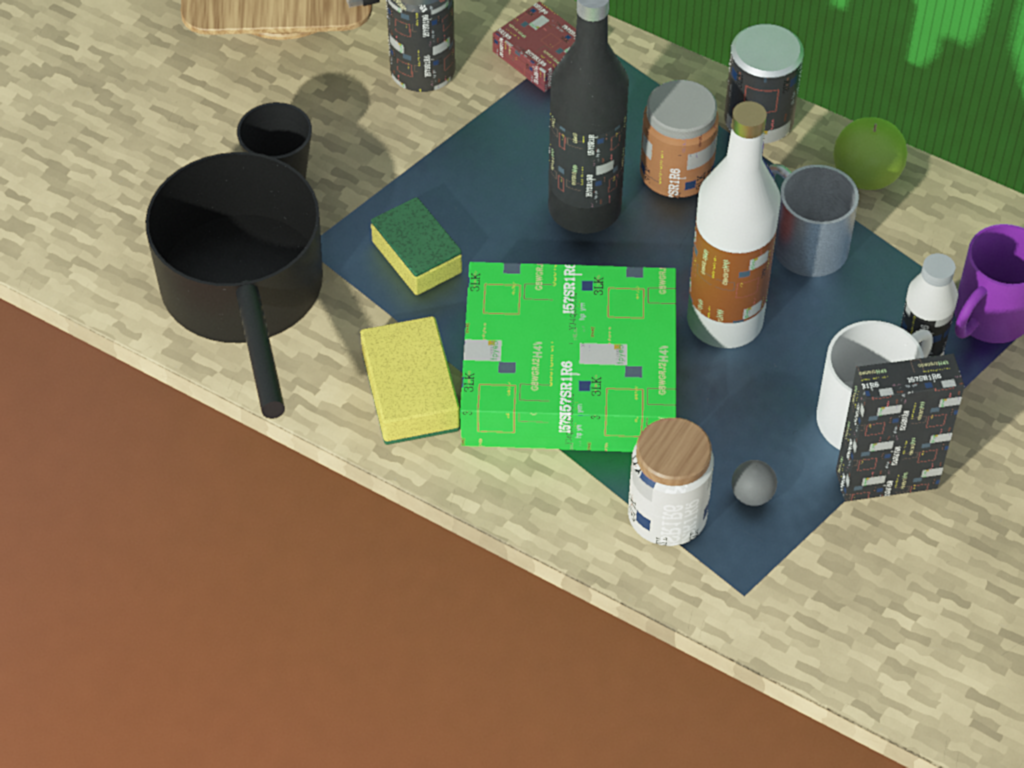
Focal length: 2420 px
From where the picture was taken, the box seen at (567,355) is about 2.31 metres away.
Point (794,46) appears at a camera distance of 2.47 metres.
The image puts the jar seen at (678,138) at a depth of 2.42 metres.
